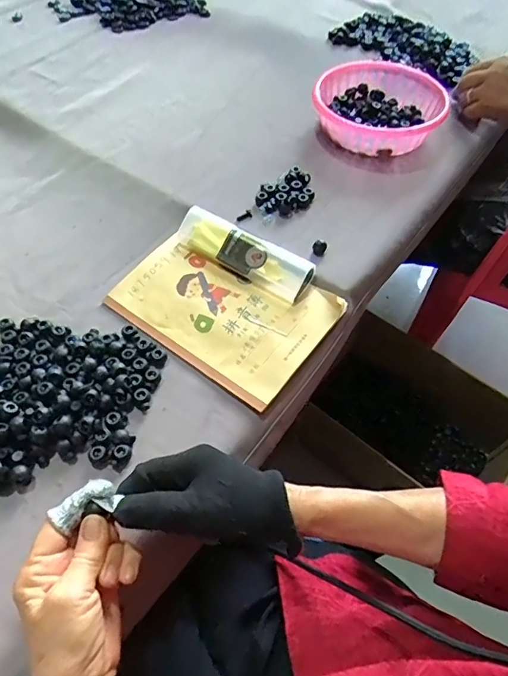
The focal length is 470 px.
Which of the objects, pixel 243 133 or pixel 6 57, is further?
pixel 6 57

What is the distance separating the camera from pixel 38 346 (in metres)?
0.451

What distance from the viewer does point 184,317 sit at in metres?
0.477

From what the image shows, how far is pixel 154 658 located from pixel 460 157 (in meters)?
0.638

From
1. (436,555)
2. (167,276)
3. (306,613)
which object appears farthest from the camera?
(167,276)

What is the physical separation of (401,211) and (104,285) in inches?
14.11

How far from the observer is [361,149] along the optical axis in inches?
23.93

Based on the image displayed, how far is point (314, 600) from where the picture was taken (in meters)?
0.390

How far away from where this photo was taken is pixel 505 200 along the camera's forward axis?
724 millimetres

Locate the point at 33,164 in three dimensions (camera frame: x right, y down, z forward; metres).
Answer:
(-0.289, -0.227, 0.617)

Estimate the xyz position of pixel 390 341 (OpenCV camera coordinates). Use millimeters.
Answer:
(253, 7, 876)

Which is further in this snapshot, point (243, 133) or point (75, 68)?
point (75, 68)

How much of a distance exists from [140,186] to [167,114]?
155mm

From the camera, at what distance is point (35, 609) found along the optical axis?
28.3 cm

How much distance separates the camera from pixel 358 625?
367 mm

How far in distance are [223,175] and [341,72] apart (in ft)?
0.793

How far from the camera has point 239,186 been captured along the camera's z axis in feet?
1.905

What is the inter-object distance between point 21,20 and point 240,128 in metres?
0.526

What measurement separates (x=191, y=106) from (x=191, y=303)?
357 mm

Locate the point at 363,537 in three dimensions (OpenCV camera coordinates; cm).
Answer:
(8.0, 14.6, 34.4)

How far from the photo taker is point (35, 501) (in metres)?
0.379

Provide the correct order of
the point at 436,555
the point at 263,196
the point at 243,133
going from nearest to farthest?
the point at 436,555 < the point at 263,196 < the point at 243,133
